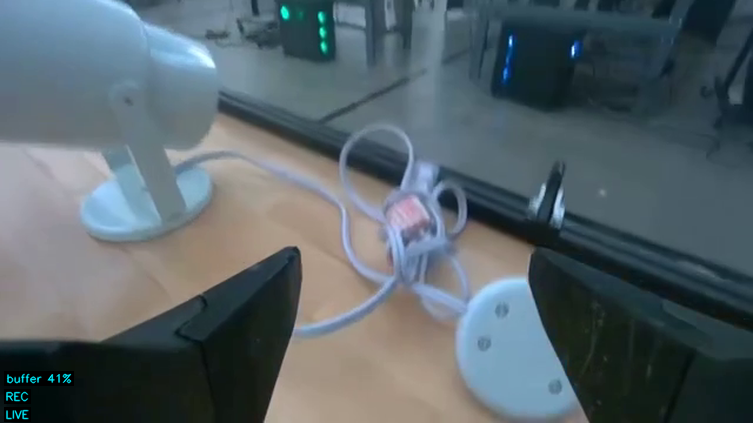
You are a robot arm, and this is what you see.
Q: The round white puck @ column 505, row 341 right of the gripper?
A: Yes.
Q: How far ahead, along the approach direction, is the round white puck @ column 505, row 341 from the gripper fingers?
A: About 6.6 centimetres.
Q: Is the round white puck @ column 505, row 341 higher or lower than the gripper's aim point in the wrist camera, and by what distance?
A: 7.6 centimetres down.
